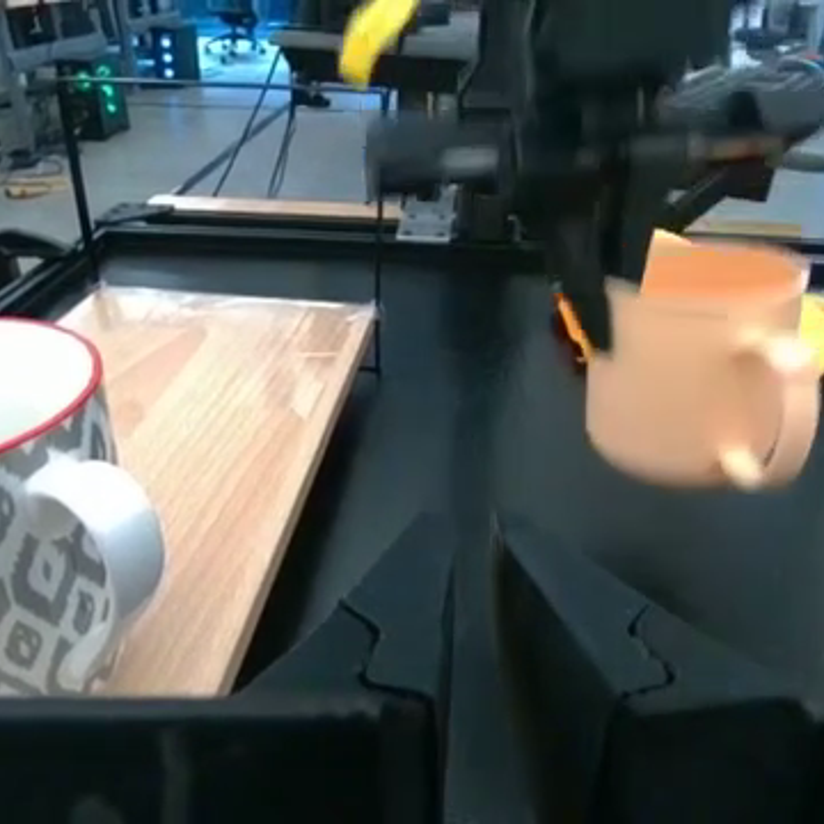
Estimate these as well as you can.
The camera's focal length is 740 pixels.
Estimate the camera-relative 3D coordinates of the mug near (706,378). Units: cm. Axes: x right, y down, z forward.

[11.5, -1.6, 28.1]

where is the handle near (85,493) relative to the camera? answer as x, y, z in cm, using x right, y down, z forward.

[-7.4, 1.7, 17.3]

